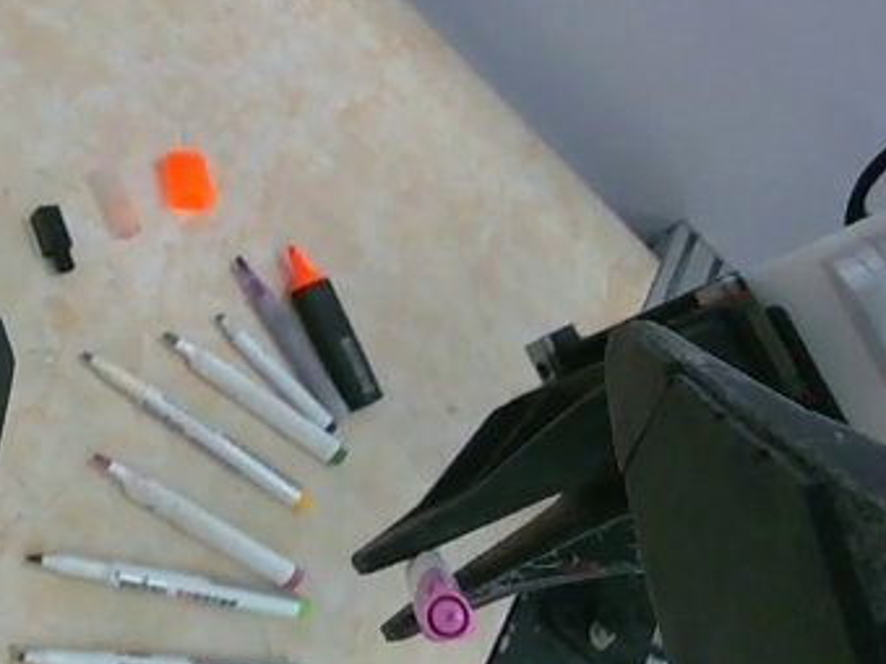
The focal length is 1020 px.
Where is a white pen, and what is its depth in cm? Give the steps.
Position in the image: (121, 378)
Edge pixels: (85, 356), (308, 505)
Span in pixels = √((308 - 85)² + (505 - 356)²) = 268 px
Physical span ≈ 13.2 cm
Depth = focal length · physical span / span in pixels = 1020 · 13.2 / 268 = 50.2 cm
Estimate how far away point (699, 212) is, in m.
0.84
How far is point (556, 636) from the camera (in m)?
0.55
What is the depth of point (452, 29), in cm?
85.6
